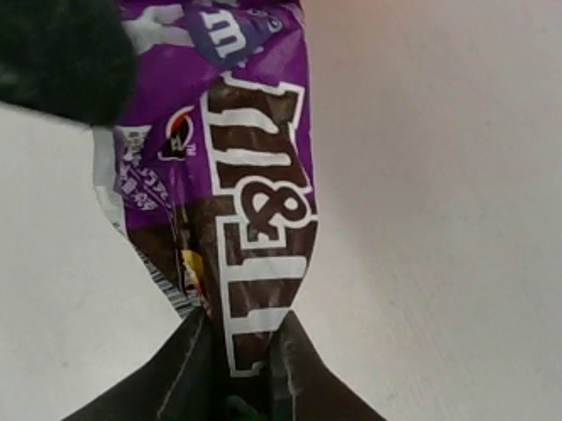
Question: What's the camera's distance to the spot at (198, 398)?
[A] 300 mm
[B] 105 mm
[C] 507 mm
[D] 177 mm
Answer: [B] 105 mm

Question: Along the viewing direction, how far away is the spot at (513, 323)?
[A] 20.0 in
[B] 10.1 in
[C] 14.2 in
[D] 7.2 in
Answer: [C] 14.2 in

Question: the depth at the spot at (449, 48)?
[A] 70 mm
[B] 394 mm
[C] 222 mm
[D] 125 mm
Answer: [B] 394 mm

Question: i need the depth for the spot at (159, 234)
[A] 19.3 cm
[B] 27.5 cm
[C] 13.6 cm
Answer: [C] 13.6 cm

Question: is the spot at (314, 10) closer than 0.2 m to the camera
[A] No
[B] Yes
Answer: [A] No

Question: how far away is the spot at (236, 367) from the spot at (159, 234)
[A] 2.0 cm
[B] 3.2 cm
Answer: [B] 3.2 cm

